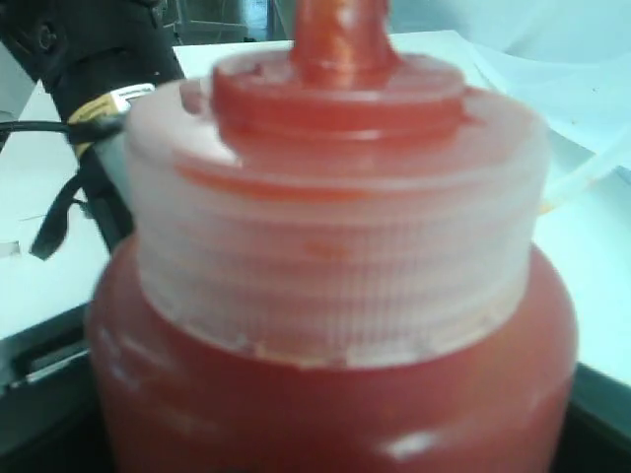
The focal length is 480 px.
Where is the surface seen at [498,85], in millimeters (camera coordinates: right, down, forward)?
(280, -202, 745)

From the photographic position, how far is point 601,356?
1.273 ft

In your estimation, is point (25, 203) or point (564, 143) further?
point (564, 143)

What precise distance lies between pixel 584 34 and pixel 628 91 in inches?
4.64

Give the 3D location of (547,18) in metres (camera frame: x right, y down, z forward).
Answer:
(0.307, -0.262, 0.645)

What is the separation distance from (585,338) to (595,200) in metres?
0.20

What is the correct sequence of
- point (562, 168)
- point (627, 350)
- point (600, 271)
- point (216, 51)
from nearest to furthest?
point (627, 350) < point (600, 271) < point (562, 168) < point (216, 51)

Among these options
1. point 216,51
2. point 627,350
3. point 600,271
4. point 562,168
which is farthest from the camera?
point 216,51

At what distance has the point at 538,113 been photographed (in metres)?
0.62

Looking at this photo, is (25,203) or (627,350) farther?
(25,203)

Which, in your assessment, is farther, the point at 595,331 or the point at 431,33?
the point at 431,33

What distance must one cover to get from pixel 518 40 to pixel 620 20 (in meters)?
0.24

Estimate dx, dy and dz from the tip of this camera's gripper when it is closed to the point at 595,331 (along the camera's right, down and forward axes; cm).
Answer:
(23.1, 6.1, 28.5)

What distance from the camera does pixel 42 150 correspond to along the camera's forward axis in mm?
594

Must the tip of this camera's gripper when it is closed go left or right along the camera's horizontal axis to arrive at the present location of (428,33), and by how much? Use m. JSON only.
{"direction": "right", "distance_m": 0.211}

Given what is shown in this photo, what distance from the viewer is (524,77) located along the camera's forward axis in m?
0.69

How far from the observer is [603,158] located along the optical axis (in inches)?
21.47

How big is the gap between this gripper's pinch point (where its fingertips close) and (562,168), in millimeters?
550

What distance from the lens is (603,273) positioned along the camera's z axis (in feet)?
1.50

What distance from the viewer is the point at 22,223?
1.613 ft

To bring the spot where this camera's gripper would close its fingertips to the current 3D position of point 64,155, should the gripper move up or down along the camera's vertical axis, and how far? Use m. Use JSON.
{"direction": "up", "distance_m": 0.108}

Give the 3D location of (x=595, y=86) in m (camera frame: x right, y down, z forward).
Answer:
(0.305, -0.143, 0.534)

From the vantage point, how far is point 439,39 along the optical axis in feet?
2.92

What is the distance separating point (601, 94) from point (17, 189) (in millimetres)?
639

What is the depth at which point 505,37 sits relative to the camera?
0.76m

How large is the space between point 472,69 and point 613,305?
48.5cm

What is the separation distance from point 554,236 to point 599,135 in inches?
5.51
